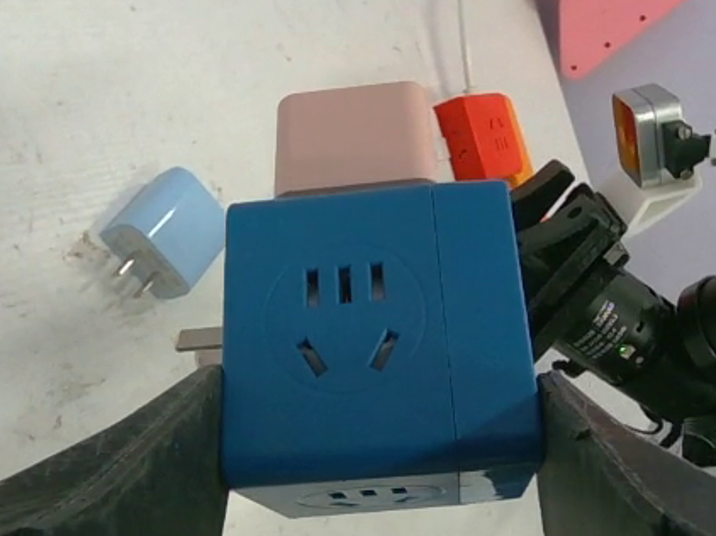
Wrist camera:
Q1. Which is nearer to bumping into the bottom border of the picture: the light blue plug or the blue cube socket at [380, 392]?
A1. the blue cube socket

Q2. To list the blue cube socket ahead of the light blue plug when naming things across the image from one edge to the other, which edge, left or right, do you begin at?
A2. right

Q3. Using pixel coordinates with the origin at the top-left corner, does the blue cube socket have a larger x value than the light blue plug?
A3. yes

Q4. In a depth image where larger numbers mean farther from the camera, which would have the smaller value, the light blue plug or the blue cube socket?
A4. the blue cube socket

